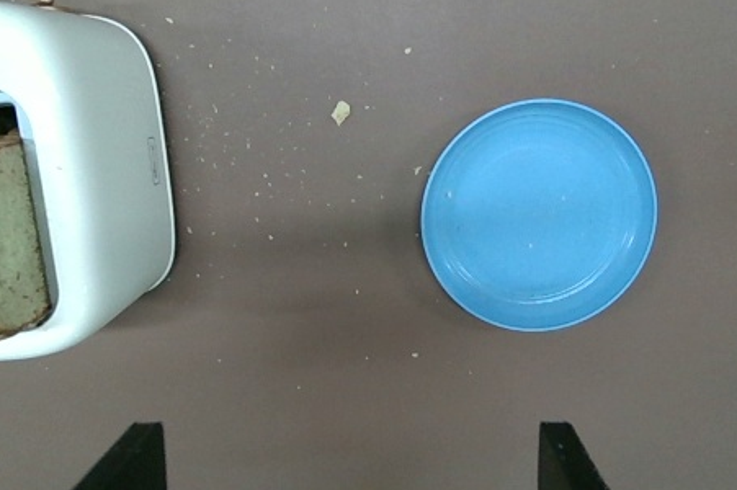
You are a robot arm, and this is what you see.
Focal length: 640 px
Reaching the blue plate at (540, 206) means the fingers travel 13.5 centimeters right, 2.0 centimeters up and 38.6 centimeters forward.
